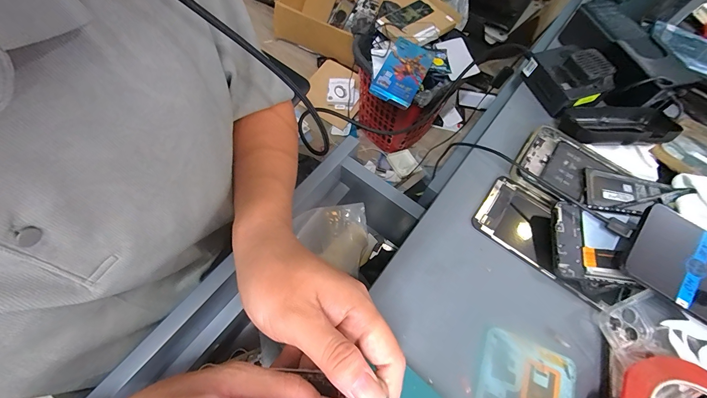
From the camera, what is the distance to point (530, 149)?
0.347 metres

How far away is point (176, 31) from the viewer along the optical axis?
0.213 m

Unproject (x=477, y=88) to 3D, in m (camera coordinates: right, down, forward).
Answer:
(0.553, -0.492, 1.404)

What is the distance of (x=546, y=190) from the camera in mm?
326

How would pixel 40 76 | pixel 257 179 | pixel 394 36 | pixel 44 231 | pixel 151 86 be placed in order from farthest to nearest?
pixel 394 36 > pixel 257 179 > pixel 151 86 > pixel 44 231 > pixel 40 76

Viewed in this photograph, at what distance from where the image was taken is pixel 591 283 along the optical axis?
29.1 cm

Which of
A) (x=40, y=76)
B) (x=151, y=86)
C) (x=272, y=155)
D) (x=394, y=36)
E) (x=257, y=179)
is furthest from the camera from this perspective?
(x=394, y=36)

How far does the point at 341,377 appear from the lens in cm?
18.2

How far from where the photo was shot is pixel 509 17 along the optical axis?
1273 mm

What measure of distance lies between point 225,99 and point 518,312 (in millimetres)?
321

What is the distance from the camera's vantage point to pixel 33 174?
0.166 meters

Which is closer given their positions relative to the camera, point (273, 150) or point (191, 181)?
point (191, 181)

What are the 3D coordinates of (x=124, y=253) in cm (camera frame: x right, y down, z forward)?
(-16.1, 3.9, 22.0)

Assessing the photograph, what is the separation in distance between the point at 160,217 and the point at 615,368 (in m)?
0.389

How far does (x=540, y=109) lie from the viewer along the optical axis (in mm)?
394

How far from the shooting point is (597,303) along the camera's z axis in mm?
292

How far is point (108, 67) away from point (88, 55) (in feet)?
0.034

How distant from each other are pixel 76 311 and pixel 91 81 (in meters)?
0.168

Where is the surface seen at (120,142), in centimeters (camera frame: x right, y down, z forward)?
(-14.5, -3.5, 19.5)

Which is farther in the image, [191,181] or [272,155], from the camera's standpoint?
[272,155]

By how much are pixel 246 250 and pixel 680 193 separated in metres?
0.416

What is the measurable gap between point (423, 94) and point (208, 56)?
0.726 m

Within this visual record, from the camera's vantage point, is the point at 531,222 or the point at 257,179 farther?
the point at 531,222
